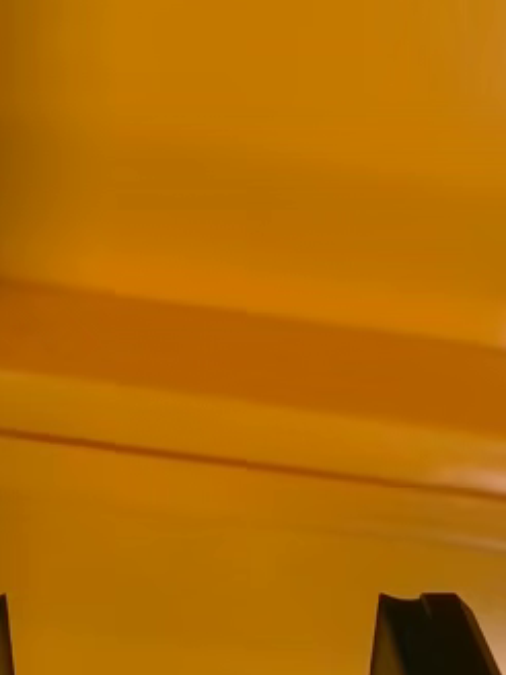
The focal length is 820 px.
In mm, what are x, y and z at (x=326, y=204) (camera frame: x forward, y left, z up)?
(252, -23, 41)

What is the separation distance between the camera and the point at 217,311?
0.259 m

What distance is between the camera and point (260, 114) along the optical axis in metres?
0.242

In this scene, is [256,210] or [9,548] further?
[9,548]

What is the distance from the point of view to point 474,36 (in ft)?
0.784

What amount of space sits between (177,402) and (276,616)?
4.88 inches

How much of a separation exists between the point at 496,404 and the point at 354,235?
0.065 metres

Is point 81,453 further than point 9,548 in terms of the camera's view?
No

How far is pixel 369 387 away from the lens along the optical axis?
8.82 inches

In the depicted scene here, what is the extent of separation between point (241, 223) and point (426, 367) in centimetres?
7.0

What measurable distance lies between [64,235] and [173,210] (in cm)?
3.5

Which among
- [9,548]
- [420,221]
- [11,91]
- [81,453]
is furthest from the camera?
[9,548]

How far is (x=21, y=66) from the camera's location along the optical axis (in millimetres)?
232

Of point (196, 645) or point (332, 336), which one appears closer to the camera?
point (332, 336)

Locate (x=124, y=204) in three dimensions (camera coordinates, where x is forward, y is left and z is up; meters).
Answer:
(0.247, 0.040, 0.041)

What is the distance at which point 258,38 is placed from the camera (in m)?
0.234

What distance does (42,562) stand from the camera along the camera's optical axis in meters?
0.281

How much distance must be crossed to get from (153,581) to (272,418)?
0.362 ft

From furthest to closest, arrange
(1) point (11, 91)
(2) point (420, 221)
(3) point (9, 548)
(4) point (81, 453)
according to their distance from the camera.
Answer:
(3) point (9, 548)
(2) point (420, 221)
(1) point (11, 91)
(4) point (81, 453)

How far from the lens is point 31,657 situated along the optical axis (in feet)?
0.953

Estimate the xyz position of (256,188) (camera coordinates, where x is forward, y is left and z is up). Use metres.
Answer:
(0.249, -0.001, 0.046)

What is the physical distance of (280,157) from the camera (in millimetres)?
246

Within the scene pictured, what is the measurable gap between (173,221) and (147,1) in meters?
0.067
